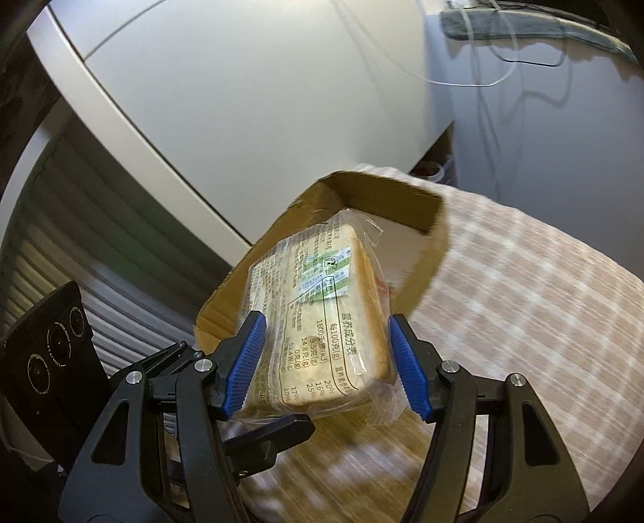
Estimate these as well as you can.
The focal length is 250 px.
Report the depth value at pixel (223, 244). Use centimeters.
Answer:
It's roughly 31.9 cm from the lens.
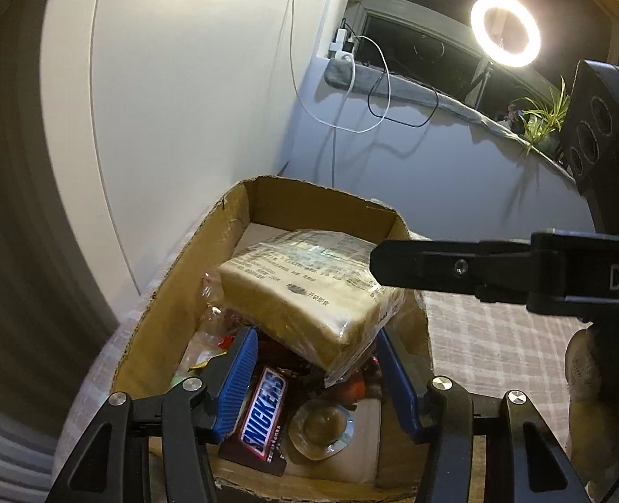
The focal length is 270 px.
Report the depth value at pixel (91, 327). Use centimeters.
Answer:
It's roughly 17.9 cm from the lens.
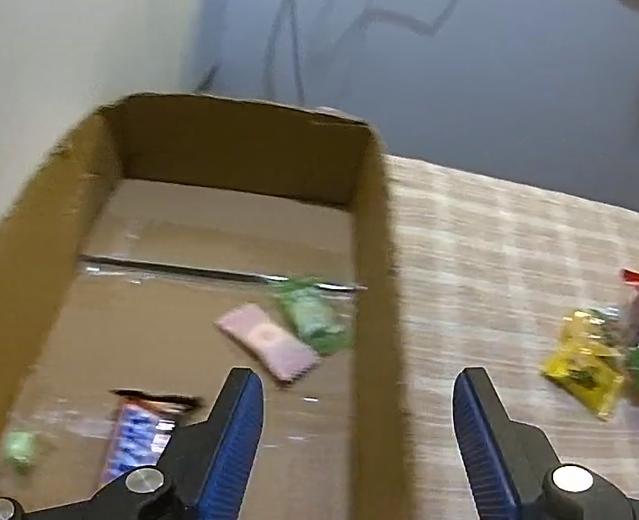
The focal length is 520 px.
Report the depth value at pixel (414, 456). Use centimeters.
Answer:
It's roughly 15.0 cm from the lens.
